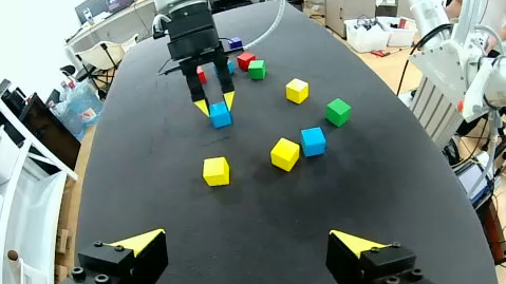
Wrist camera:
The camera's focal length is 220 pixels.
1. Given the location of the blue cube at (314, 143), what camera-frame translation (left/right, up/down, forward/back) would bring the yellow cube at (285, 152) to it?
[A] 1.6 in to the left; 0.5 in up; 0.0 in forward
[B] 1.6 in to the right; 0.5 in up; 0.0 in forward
B
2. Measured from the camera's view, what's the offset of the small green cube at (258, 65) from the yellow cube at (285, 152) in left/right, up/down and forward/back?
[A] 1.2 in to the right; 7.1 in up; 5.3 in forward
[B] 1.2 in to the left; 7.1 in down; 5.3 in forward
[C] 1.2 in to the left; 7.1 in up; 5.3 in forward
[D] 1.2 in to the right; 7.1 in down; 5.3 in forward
C
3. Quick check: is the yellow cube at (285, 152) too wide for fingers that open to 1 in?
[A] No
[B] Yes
B
